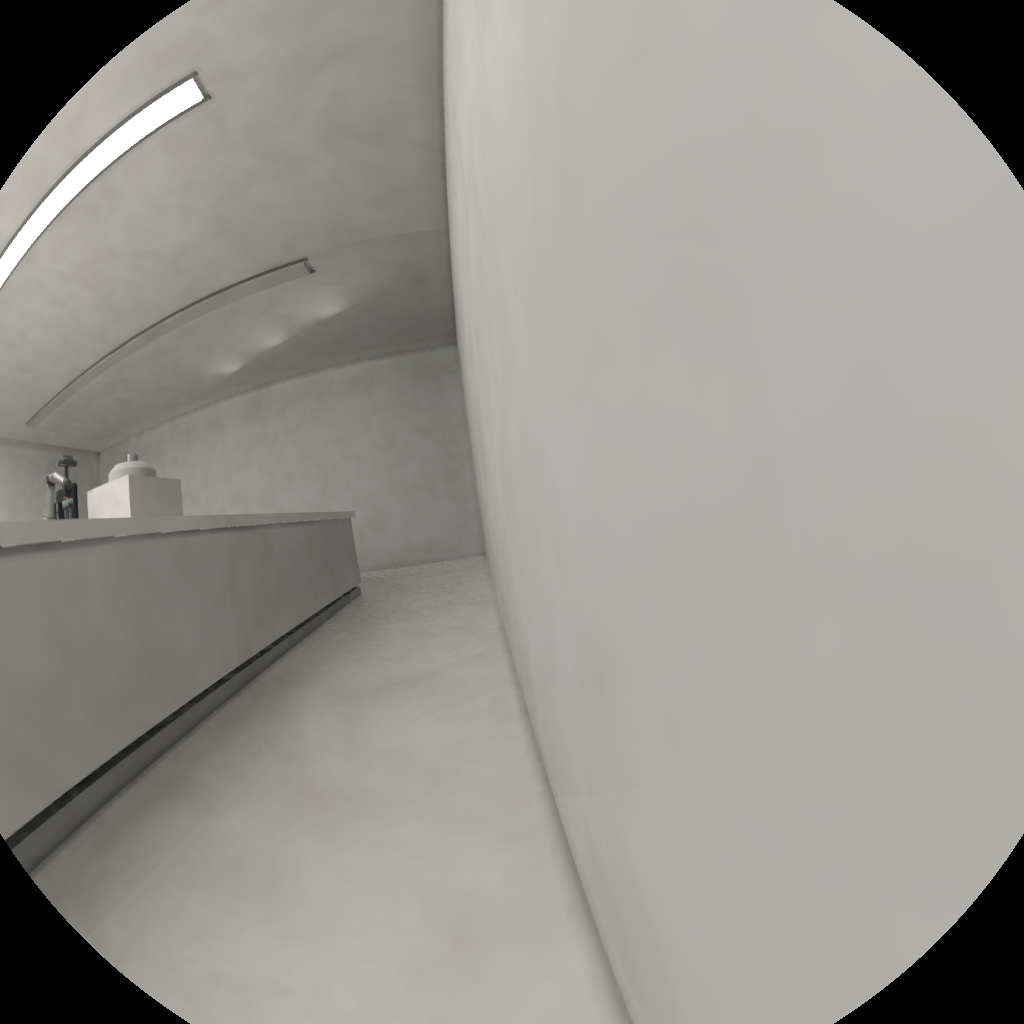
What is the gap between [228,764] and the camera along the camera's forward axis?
722 millimetres

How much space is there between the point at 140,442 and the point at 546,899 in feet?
28.951

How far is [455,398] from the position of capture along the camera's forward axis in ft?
17.013

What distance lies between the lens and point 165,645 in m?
0.862

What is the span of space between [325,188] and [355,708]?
3.320 meters

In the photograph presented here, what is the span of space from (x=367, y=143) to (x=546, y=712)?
10.259 ft

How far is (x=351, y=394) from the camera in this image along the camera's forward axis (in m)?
5.014

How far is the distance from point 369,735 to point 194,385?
5977 mm

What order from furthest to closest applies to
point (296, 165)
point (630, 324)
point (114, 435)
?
point (114, 435), point (296, 165), point (630, 324)

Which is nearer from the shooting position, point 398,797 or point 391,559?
point 398,797

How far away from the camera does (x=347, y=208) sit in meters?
1.996

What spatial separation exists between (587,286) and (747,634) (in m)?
0.169

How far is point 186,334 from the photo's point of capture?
2.706m

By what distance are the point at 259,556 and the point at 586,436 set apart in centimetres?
212.9

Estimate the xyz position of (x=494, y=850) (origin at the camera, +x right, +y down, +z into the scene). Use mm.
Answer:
(-36, 699, 522)

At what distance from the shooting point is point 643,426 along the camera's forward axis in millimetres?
136

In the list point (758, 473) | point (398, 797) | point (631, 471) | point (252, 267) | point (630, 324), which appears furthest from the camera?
point (252, 267)

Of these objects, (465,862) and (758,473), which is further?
(465,862)

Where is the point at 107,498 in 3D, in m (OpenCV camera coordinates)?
(-2.440, -0.081, 1.212)

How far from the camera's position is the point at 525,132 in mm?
173

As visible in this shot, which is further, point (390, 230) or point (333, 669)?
point (390, 230)

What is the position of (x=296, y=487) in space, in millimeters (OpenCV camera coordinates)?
(-3320, -377, 4937)

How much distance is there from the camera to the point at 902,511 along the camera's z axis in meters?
0.037
